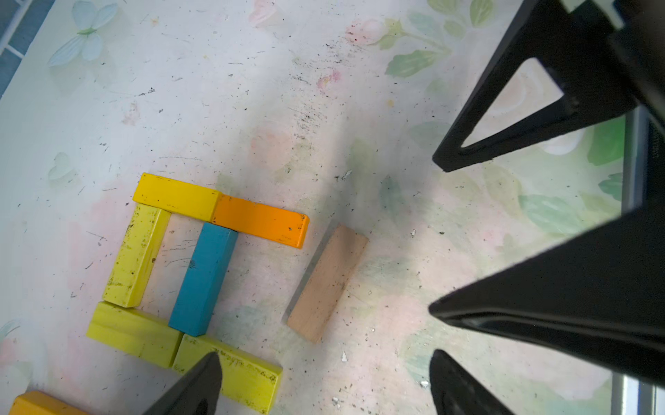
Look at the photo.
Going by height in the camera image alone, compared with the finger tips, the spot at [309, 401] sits lower.
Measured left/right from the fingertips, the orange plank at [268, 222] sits 5.0 cm to the left.
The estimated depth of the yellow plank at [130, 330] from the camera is 20.2 cm.
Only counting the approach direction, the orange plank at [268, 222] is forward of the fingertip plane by 12.3 cm.
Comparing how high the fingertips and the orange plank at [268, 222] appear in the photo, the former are lower.
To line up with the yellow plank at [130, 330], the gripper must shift left.
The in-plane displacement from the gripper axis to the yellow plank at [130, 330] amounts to 16.9 cm to the left and 8.2 cm down.
